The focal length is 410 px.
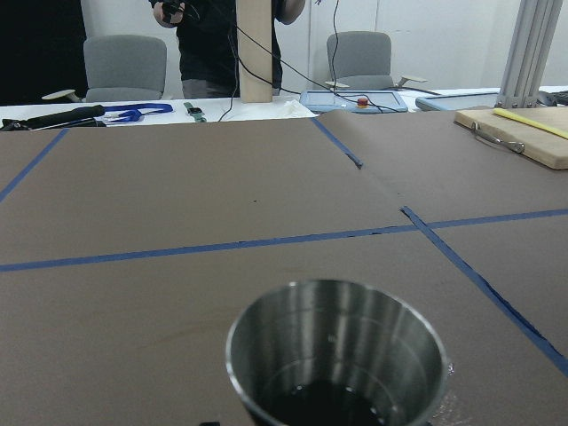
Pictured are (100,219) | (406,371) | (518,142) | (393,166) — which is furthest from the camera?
(518,142)

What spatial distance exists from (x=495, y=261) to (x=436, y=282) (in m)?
0.06

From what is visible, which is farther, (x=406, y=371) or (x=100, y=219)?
(x=100, y=219)

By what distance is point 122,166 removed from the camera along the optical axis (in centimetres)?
52.0

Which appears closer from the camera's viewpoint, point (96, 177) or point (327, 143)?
point (96, 177)

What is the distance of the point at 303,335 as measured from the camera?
0.447 ft

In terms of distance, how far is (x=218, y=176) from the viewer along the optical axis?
0.49m

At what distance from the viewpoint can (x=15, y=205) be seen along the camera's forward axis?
16.53 inches

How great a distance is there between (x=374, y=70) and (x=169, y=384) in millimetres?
2520

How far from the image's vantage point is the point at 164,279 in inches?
12.29

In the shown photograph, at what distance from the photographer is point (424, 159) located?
54.5 centimetres

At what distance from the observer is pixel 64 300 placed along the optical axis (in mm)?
290

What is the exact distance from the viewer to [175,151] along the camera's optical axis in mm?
568

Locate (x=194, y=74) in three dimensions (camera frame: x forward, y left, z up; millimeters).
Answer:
(1531, 333, 521)

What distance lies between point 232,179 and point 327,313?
0.36 m

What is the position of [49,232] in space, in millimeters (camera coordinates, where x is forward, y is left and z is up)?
(373, 213, -15)

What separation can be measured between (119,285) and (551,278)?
0.33 m

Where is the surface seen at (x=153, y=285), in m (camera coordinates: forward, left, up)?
(0.305, 0.097, -0.052)

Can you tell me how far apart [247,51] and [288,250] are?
101.8cm

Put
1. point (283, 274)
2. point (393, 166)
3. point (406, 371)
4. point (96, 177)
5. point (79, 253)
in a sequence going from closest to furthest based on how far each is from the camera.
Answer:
point (406, 371) → point (283, 274) → point (79, 253) → point (96, 177) → point (393, 166)

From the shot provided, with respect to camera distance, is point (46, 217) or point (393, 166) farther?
point (393, 166)

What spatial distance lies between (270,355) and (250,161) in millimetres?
423

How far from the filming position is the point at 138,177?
485 millimetres
